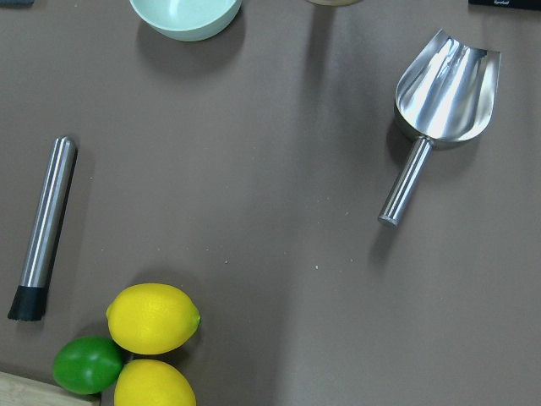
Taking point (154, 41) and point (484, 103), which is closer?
point (484, 103)

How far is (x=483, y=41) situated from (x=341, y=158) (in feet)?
0.691

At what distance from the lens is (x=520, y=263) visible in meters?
0.394

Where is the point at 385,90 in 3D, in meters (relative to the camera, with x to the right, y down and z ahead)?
(0.129, -0.125, 0.441)

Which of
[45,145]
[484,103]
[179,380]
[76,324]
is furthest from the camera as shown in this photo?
[45,145]

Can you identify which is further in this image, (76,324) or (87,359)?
(76,324)

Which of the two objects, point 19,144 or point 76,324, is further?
point 19,144

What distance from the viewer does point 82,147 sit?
0.464 meters

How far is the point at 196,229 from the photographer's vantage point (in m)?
0.432

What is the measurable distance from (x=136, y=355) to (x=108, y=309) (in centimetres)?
6.1

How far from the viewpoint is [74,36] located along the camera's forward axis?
49.4 centimetres

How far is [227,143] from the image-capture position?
448 mm

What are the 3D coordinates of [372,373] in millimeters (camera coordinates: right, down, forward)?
(100, 171, 388)

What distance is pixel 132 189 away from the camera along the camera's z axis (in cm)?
44.8

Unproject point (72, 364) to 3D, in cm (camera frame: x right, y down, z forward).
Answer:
(-18.9, 15.4, 37.0)

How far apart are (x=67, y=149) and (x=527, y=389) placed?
541 millimetres

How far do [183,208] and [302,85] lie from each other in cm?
19.6

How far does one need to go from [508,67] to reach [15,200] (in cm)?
58.4

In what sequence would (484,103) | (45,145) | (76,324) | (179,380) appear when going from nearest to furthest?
(179,380) → (484,103) → (76,324) → (45,145)

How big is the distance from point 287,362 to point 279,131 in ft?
0.813

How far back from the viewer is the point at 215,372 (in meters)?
0.402

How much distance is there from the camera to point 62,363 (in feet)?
1.223

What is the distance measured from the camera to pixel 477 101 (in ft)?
1.312
